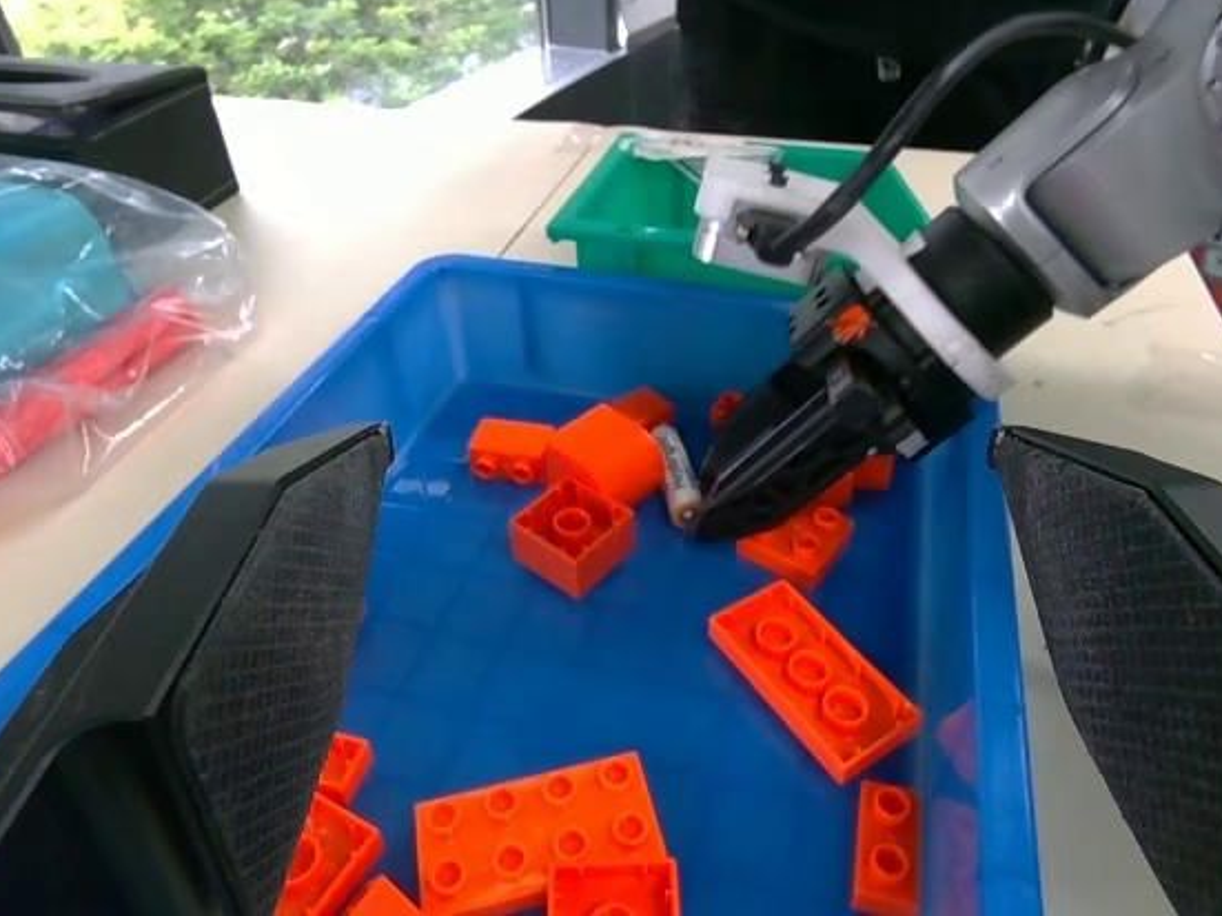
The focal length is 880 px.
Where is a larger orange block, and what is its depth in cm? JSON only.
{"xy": [817, 682], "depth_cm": 23.9}
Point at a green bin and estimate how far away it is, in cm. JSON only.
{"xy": [628, 233], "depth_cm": 36.8}
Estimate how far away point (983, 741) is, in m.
0.185
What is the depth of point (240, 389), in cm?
41.1
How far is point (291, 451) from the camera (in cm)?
8.8
